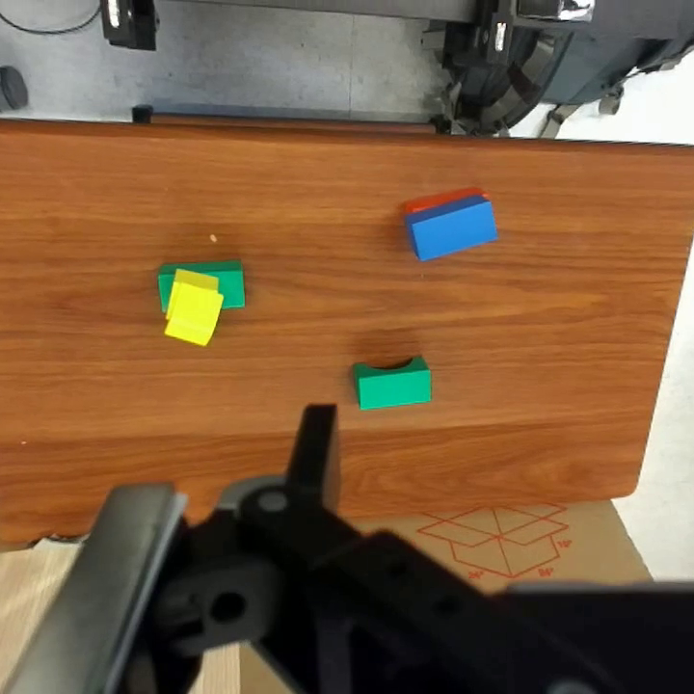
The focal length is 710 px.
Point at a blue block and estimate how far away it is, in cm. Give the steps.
Location: (454, 229)
Edge pixels: (410, 240), (493, 215)
Apparent size = √((493 - 410)² + (240 - 215)²) = 87 px
Real size ≈ 6.7 cm
Depth = focal length × real size / apparent size = 710 × 6.7 / 87 = 54.7 cm
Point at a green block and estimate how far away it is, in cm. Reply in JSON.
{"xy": [394, 386], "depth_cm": 59.3}
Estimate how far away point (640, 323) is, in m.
0.636
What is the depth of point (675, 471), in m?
1.720
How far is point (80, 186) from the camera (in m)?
0.502
